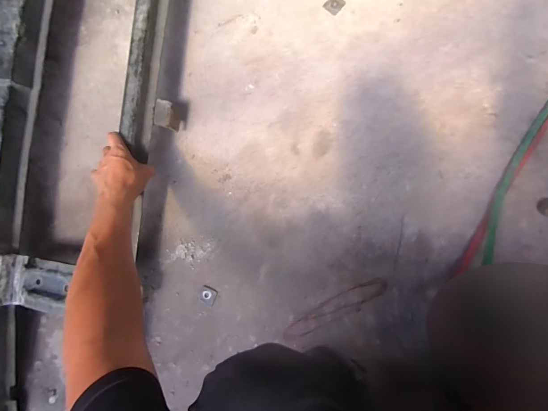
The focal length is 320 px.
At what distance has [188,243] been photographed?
0.644 meters

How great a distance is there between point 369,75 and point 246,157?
11.31 inches

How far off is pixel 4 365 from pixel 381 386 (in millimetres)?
739

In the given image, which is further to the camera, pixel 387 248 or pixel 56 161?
pixel 56 161

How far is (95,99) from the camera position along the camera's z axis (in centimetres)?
67.1

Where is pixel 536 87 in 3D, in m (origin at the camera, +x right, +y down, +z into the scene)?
(0.477, -0.216, 0.597)

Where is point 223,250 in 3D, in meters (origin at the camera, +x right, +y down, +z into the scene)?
(-0.104, 0.091, 0.640)

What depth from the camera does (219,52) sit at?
66.0cm

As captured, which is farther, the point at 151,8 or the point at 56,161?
the point at 56,161

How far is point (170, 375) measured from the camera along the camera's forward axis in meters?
0.637

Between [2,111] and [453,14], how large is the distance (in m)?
0.877

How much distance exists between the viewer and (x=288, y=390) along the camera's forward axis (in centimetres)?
25.4

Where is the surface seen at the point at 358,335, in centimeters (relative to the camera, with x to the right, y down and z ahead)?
(16.1, 25.0, 61.8)

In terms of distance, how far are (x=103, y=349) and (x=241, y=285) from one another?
353 mm

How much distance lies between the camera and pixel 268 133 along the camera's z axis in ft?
2.120

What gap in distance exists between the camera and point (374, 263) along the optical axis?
610 millimetres

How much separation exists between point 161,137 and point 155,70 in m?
0.134

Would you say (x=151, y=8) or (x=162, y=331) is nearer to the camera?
(x=151, y=8)

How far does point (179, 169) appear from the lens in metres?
0.656

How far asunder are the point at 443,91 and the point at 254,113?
36.6cm

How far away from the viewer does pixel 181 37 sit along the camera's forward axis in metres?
0.681
